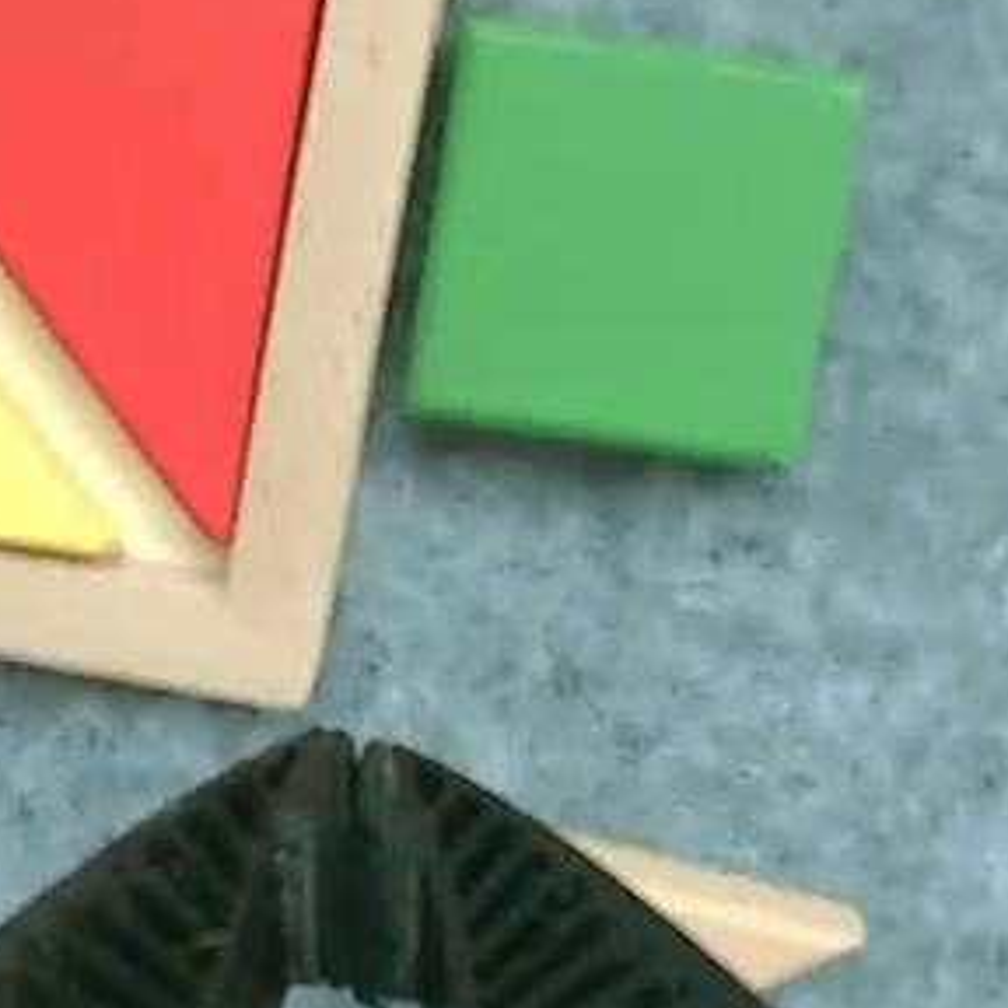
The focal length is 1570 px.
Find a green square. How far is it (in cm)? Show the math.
Pixel: (628, 243)
Edges: (430, 213), (835, 277)
Size in pixels = sqrt((835 - 430)^2 + (277 - 213)^2) = 410 px
Real size: about 3.5 cm
Depth = focal length * real size / size in pixels = 1570 * 3.5 / 410 = 13.4 cm
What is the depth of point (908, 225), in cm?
14.5
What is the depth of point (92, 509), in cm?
14.5
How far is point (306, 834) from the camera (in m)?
0.11
